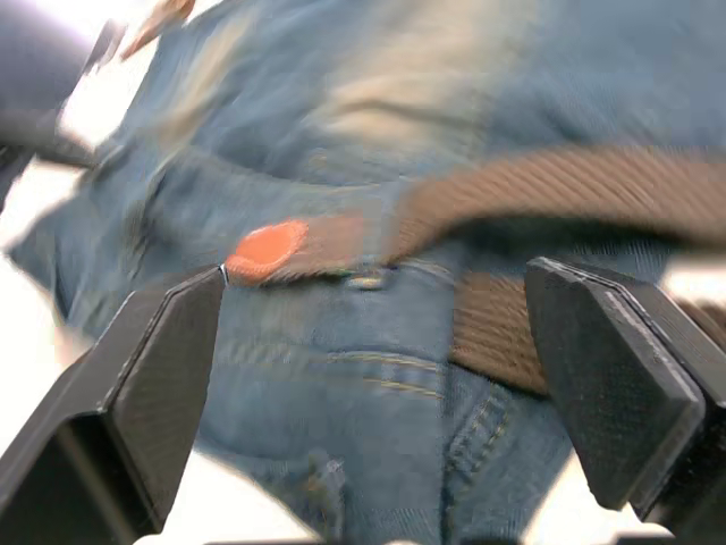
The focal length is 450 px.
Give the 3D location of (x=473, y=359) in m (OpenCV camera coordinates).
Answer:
(0.029, 0.024, 0.115)

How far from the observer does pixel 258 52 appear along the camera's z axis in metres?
0.338

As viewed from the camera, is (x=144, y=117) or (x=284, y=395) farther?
(x=144, y=117)

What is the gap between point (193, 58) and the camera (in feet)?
1.404

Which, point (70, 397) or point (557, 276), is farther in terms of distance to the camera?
point (557, 276)

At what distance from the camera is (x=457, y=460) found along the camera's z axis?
11.1 centimetres

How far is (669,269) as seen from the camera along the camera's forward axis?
104mm

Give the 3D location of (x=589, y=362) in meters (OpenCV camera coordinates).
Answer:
(0.038, 0.016, 0.074)

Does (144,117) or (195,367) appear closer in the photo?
(195,367)

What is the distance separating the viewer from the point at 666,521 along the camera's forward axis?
0.206 ft

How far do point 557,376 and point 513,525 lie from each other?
0.042 m

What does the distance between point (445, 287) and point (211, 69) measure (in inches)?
13.44

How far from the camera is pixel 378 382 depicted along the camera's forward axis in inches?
4.86

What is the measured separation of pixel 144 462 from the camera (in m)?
0.064

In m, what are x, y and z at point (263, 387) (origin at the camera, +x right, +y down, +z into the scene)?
(-0.035, 0.043, 0.158)

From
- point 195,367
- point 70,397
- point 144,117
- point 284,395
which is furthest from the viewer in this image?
point 144,117

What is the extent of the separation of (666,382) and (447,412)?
0.205 feet

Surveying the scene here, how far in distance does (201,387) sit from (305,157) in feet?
0.519

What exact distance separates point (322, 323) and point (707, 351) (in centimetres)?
10.7

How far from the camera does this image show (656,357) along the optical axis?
0.203 feet

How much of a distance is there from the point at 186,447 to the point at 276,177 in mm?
168

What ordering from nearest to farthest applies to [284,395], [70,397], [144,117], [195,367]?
1. [70,397]
2. [195,367]
3. [284,395]
4. [144,117]

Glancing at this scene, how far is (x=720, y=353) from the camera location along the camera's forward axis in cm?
6.1
